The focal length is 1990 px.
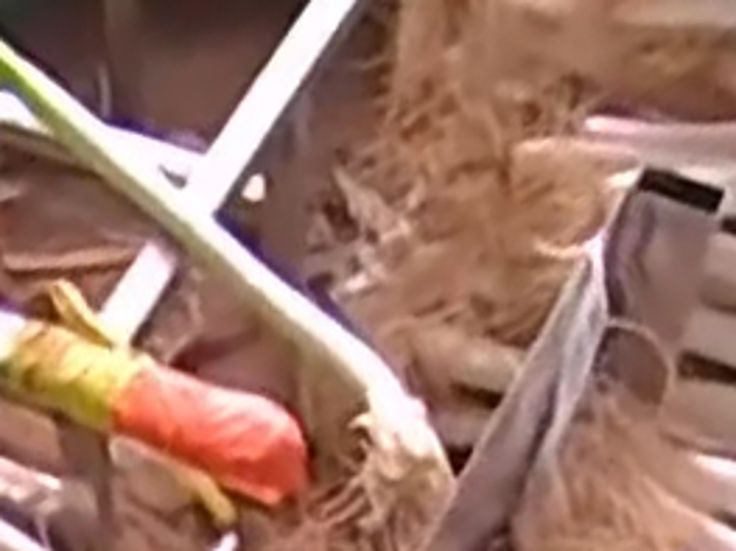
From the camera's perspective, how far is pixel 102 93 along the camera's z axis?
1172 mm

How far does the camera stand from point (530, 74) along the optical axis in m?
1.008

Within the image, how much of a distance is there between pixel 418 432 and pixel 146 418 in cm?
10.8

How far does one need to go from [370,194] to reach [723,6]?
229 mm

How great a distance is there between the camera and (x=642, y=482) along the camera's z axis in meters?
0.858

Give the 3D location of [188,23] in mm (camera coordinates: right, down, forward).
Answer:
(-108, -152, 1193)

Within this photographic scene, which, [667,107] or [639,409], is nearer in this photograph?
[639,409]

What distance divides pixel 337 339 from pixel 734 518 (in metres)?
0.188

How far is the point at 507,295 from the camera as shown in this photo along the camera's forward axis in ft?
3.203

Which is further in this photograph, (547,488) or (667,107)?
(667,107)

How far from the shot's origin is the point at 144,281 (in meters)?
0.845

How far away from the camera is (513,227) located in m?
0.950

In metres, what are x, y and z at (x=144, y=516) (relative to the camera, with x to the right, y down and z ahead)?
(-0.120, 0.129, 1.063)

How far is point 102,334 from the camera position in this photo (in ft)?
2.644

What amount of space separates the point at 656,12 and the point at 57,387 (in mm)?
362

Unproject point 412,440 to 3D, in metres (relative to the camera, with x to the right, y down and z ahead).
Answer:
(0.017, 0.063, 0.768)

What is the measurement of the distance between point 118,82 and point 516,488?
475mm

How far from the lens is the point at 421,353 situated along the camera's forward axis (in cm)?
104.8

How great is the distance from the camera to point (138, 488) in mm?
1065

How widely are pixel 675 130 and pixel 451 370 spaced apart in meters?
0.171
